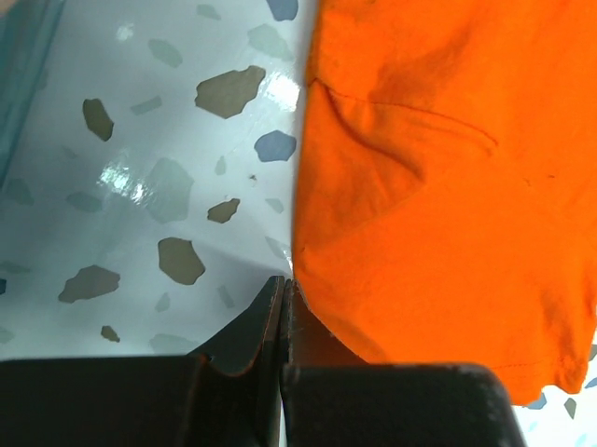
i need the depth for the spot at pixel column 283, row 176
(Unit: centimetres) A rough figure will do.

14

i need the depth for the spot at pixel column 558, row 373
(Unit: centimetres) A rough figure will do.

20

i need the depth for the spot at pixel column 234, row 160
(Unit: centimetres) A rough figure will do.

14

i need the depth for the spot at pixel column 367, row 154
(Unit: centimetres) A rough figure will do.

14

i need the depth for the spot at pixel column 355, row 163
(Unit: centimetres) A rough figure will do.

14

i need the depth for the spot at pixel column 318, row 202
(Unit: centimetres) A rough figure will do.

15

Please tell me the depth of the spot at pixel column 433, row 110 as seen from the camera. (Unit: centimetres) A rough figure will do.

14

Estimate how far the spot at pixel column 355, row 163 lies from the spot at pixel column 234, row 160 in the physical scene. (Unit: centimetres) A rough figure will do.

5

